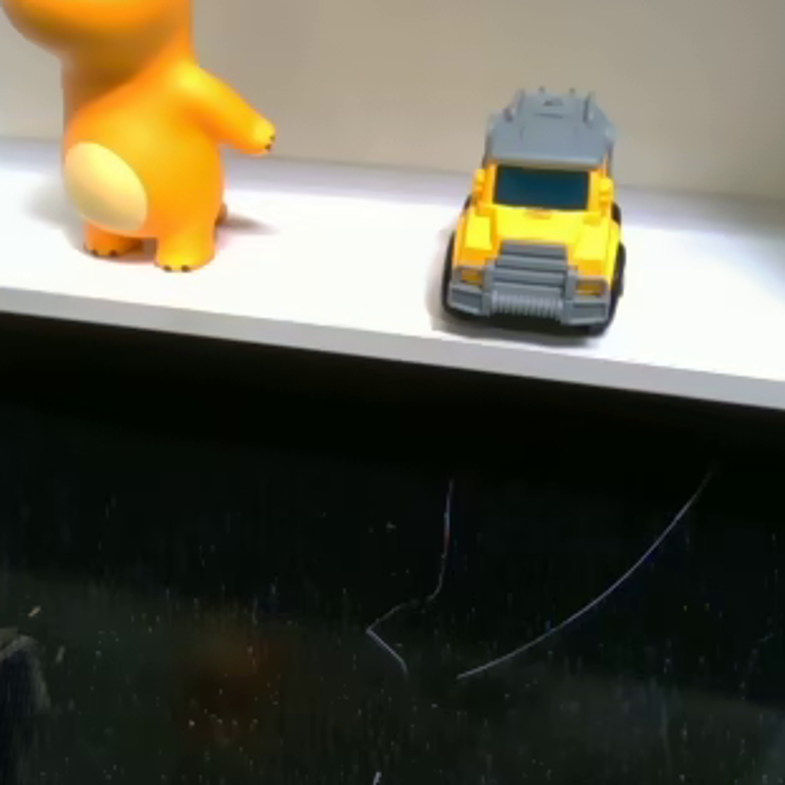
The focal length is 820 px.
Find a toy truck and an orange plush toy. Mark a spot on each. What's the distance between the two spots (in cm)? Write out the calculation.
Toy truck: pixel (538, 251), depth ~ 26.4 cm
Orange plush toy: pixel (152, 112), depth ~ 30.8 cm
Difference across the image ~ 15.1 cm
Depth difference = 30.8 - 26.4 = 4.4 cm
Straight-line distance = sqrt(difference across the image**2 + depth difference**2) = sqrt(15.1**2 + 4.4**2) = 15.7 cm
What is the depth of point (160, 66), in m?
0.304
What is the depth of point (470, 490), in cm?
37.3
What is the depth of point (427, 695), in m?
0.280
